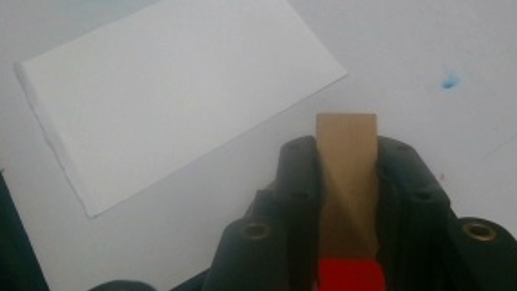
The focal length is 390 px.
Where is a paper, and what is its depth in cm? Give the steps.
Pixel: (159, 85)
Endpoints: (51, 142), (293, 12)
Apparent size = sqrt((293 - 51)**2 + (142 - 12)**2) = 275 px
Physical size ~ 15.0 cm
Distance = focal length * physical size / apparent size = 390 * 15.0 / 275 = 21.3 cm
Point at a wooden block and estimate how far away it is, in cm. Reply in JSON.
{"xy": [346, 176], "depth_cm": 9.8}
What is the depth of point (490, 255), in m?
0.066
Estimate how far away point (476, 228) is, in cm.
7.4
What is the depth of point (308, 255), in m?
0.079
